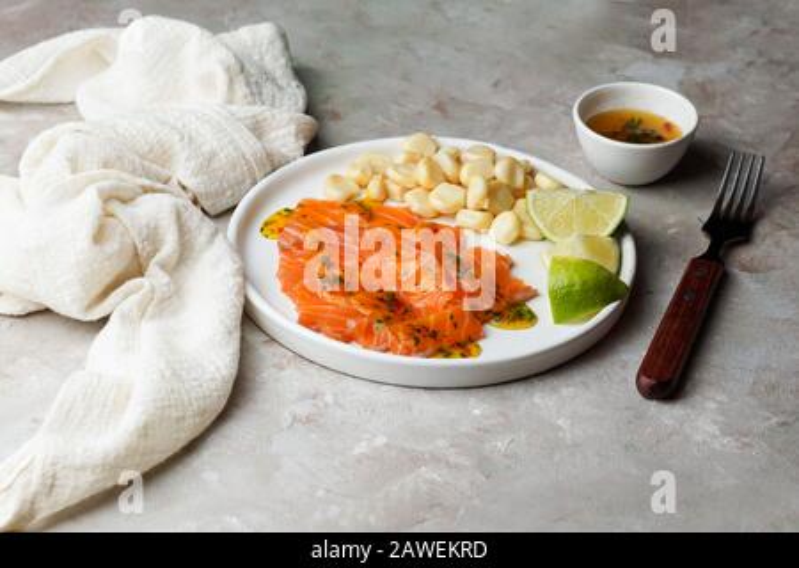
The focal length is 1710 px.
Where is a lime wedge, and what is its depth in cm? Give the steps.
Position in the image: (576, 212)
Edge pixels: (530, 212), (625, 212)
Apparent size = 625 − 530 = 95 px
Physical size ≈ 6.0 cm
Distance from the camera = focal length × physical size ÷ apparent size = 1710 × 6.0 ÷ 95 = 108.0 cm
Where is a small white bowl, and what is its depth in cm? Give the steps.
Position in the image: (634, 153)
Edge pixels: (576, 128), (695, 132)
Apparent size = √((695 − 576)² + (132 − 128)²) = 119 px
Physical size ≈ 7.9 cm
Distance from the camera = focal length × physical size ÷ apparent size = 1710 × 7.9 ÷ 119 = 113.5 cm
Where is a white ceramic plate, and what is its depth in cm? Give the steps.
Position in the image: (409, 368)
Edge pixels: (228, 236), (597, 339)
Apparent size = √((597 − 228)² + (339 − 236)²) = 383 px
Physical size ≈ 22.4 cm
Distance from the camera = focal length × physical size ÷ apparent size = 1710 × 22.4 ÷ 383 = 100.0 cm
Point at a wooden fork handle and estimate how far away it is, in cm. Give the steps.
Position in the image: (679, 329)
Edge pixels: (648, 396), (711, 260)
Apparent size = √((711 − 648)² + (396 − 260)²) = 150 px
Physical size ≈ 8.7 cm
Distance from the camera = focal length × physical size ÷ apparent size = 1710 × 8.7 ÷ 150 = 99.2 cm
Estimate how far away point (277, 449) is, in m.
0.948
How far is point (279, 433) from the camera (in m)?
0.958
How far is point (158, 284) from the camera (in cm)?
100.9
